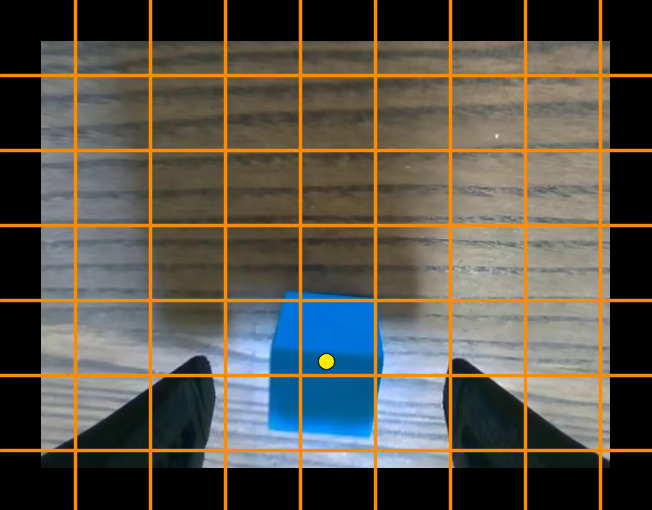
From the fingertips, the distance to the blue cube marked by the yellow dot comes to 0.01m.
